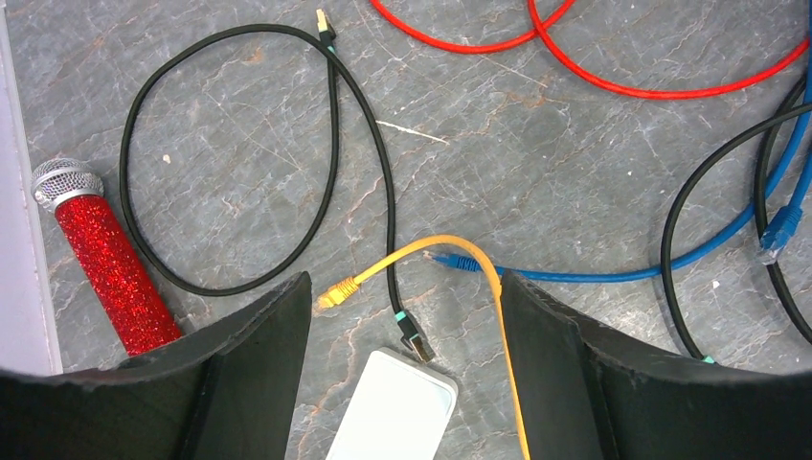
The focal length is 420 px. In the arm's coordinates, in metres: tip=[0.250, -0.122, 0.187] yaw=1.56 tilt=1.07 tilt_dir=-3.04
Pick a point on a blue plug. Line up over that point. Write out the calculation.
Blue plug: pixel (450, 259)
Where the gripper would land: (454, 294)
Gap right in the picture ≈ -0.001 m
Gap up in the picture ≈ 0.026 m
Picture right, in the arm's axes = (cos(yaw), sin(yaw)) = (cos(1.56), sin(1.56)) = (0.011, 1.000)
Picture up, in the arm's axes = (-sin(yaw), cos(yaw)) = (-1.000, 0.011)
Move = gap right * picture right + gap up * picture up = -0.001 * (0.011, 1.000) + 0.026 * (-1.000, 0.011) = (-0.026, -0.001) m
Target = tip + move = (0.250, -0.122) + (-0.026, -0.001) = (0.224, -0.123) m
Distance to move = sqrt((-0.026)^2 + (-0.001)^2) = 0.026 m
Lined up to begin with (within 0.02 m)? 0.026 >= 0.02, so no
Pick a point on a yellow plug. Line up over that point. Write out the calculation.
Yellow plug: pixel (336, 291)
Where the gripper would land: (454, 294)
Gap right in the picture ≈ -0.093 m
Gap up in the picture ≈ 0.003 m
Picture right, in the arm's axes = (cos(yaw), sin(yaw)) = (cos(1.56), sin(1.56)) = (0.011, 1.000)
Picture up, in the arm's axes = (-sin(yaw), cos(yaw)) = (-1.000, 0.011)
Move = gap right * picture right + gap up * picture up = -0.093 * (0.011, 1.000) + 0.003 * (-1.000, 0.011) = (-0.004, -0.093) m
Target = tip + move = (0.250, -0.122) + (-0.004, -0.093) = (0.246, -0.215) m
Distance to move = sqrt((-0.004)^2 + (-0.093)^2) = 0.093 m
Lined up to begin with (within 0.02 m)? 0.093 >= 0.02, so no
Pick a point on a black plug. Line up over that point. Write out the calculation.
Black plug: pixel (414, 340)
Where the gripper would land: (454, 294)
Gap right in the picture ≈ -0.030 m
Gap up in the picture ≈ -0.034 m
Picture right, in the arm's axes = (cos(yaw), sin(yaw)) = (cos(1.56), sin(1.56)) = (0.011, 1.000)
Picture up, in the arm's axes = (-sin(yaw), cos(yaw)) = (-1.000, 0.011)
Move = gap right * picture right + gap up * picture up = -0.030 * (0.011, 1.000) + (-0.034) * (-1.000, 0.011) = (0.034, -0.030) m
Target = tip + move = (0.250, -0.122) + (0.034, -0.030) = (0.284, -0.152) m
Distance to move = sqrt(0.034^2 + (-0.030)^2) = 0.045 m
Lined up to begin with (within 0.02 m)? 0.045 >= 0.02, so no
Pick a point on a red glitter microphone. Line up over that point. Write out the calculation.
Red glitter microphone: pixel (104, 259)
Where the gripper would land: (454, 294)
Gap right in the picture ≈ -0.284 m
Gap up in the picture ≈ 0.030 m
Picture right, in the arm's axes = (cos(yaw), sin(yaw)) = (cos(1.56), sin(1.56)) = (0.011, 1.000)
Picture up, in the arm's axes = (-sin(yaw), cos(yaw)) = (-1.000, 0.011)
Move = gap right * picture right + gap up * picture up = -0.284 * (0.011, 1.000) + 0.030 * (-1.000, 0.011) = (-0.033, -0.284) m
Target = tip + move = (0.250, -0.122) + (-0.033, -0.284) = (0.217, -0.406) m
Distance to move = sqrt((-0.033)^2 + (-0.284)^2) = 0.286 m
Lined up to begin with (within 0.02 m)? 0.286 >= 0.02, so no
